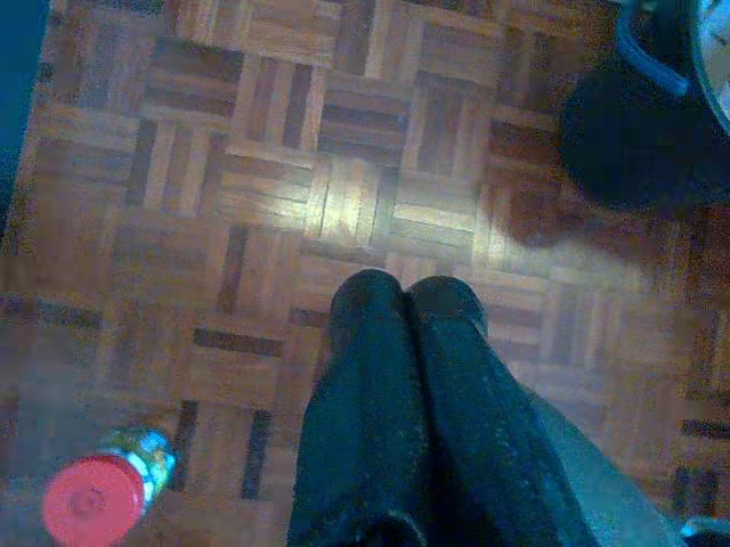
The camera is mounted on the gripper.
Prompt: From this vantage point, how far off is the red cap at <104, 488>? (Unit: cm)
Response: 50.3 cm

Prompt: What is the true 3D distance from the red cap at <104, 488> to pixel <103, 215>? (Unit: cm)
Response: 34.0 cm

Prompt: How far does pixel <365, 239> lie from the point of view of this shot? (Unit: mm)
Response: 640 mm

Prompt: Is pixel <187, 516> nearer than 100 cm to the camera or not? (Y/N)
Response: Y

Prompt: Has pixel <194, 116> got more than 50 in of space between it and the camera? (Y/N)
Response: N

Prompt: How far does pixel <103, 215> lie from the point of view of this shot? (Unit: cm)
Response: 61.5 cm

